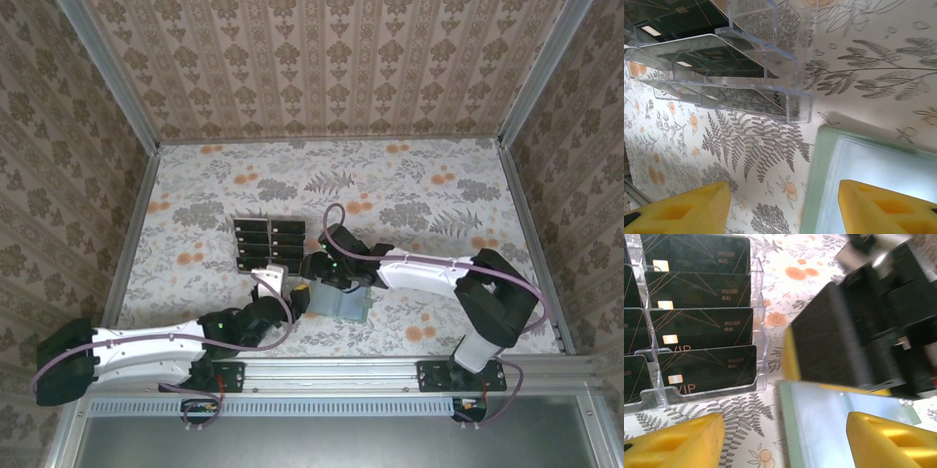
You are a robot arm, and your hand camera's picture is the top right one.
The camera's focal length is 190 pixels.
**Question:** Relative to my fingertips, how far to the side is the pouch @ (820, 161)? (Unit: cm) Reply in plain English.
**Answer:** The side-to-side move that centers the gripper on the pouch @ (820, 161) is 2.9 cm right.

**Question:** Along the gripper's axis, how far is the pouch @ (820, 161) ahead of the jaws? (Unit: cm) Reply in plain English.
**Answer:** The remaining forward travel before the fingers are even with the pouch @ (820, 161) is 5.0 cm.

